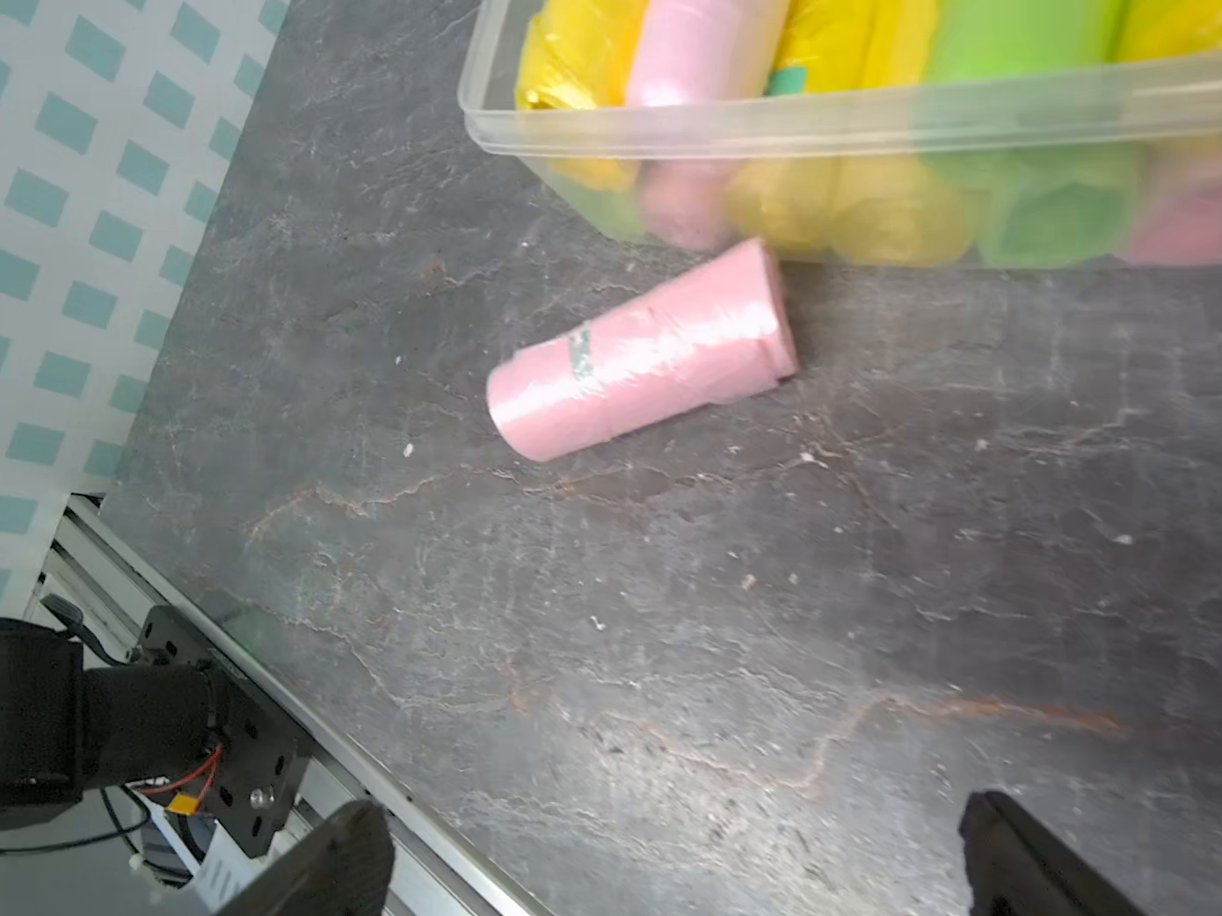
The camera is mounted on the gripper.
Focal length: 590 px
### If the yellow roll at (573, 78) and the green roll at (1060, 195) got mixed up and traded places, where would the green roll at (1060, 195) sit relative to the yellow roll at (573, 78) afterward, right or left?
left

### If I tell someone standing where the camera is to look right of the green roll at (1060, 195) to find the paler pink roll at (696, 345), is that correct advice?
no

